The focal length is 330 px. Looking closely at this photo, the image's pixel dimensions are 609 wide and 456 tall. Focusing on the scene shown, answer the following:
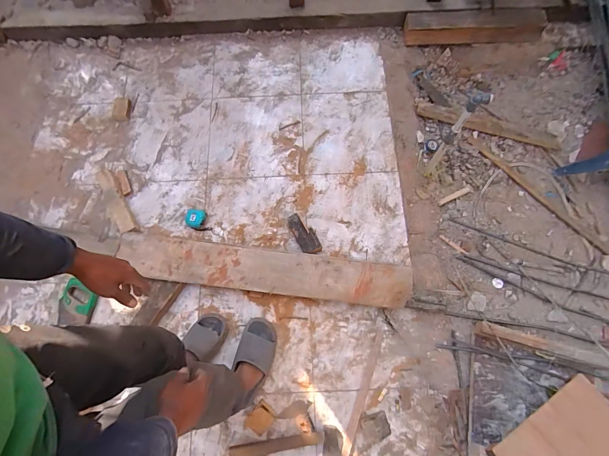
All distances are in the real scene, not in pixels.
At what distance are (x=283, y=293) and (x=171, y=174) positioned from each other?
0.719 metres

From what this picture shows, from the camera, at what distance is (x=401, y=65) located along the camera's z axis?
62.12 inches

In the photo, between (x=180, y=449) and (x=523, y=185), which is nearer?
(x=180, y=449)

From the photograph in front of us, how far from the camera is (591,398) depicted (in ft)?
3.441

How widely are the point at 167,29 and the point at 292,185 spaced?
1.062 metres

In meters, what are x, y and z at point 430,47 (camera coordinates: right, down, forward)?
(0.596, -0.849, 1.561)

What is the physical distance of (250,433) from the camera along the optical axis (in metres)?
1.057

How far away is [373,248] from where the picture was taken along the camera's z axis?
4.149 feet

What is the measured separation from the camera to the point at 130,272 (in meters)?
0.578

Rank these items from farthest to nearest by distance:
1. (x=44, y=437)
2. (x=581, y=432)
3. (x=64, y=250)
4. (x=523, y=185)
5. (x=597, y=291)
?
1. (x=523, y=185)
2. (x=597, y=291)
3. (x=581, y=432)
4. (x=64, y=250)
5. (x=44, y=437)

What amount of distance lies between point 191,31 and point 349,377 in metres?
1.733

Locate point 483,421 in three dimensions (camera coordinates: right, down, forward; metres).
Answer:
(0.569, 0.613, 1.051)

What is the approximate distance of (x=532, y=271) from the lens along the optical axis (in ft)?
4.185

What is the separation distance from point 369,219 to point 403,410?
26.62 inches

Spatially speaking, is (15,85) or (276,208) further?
(15,85)

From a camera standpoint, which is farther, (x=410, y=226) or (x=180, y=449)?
(x=410, y=226)

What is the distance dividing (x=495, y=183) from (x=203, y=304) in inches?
50.53

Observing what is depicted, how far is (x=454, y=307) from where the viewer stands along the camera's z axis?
1.233 m

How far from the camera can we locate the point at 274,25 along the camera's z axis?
5.447 ft

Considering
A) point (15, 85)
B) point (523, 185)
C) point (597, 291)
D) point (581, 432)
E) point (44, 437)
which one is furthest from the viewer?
point (15, 85)

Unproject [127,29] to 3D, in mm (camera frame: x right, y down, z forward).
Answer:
(-878, -985, 1641)

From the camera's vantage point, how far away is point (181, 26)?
5.357ft

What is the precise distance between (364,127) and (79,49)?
146.9 centimetres
